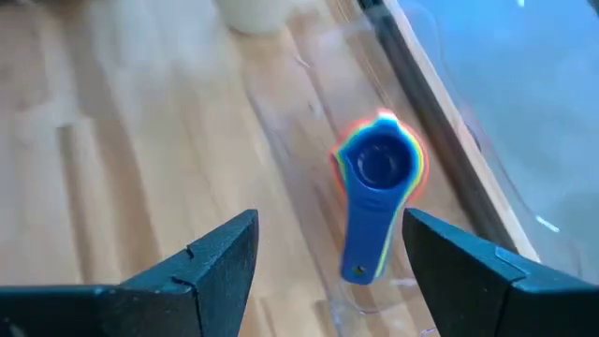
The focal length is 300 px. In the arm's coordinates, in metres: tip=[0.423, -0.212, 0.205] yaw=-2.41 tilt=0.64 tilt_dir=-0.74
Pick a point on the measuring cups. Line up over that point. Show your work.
Measuring cups: pixel (378, 173)
Going straight down, the gripper lands at: (331, 244)
Gap right in the image ≈ 0.040 m
Gap up in the image ≈ 0.053 m
Image right, in the arm's axes = (cos(yaw), sin(yaw)) = (cos(-2.41), sin(-2.41)) = (-0.744, -0.668)
Image up, in the arm's axes = (-sin(yaw), cos(yaw)) = (0.668, -0.744)
Move = gap right * image right + gap up * image up = 0.040 * (-0.744, -0.668) + 0.053 * (0.668, -0.744) = (0.006, -0.066) m
Goal = tip + move = (0.423, -0.212) + (0.006, -0.066) = (0.429, -0.278) m
Length of the move = sqrt(0.006^2 + (-0.066)^2) = 0.066 m
Lined up already (within 0.02 m)? 0.066 >= 0.02, so no
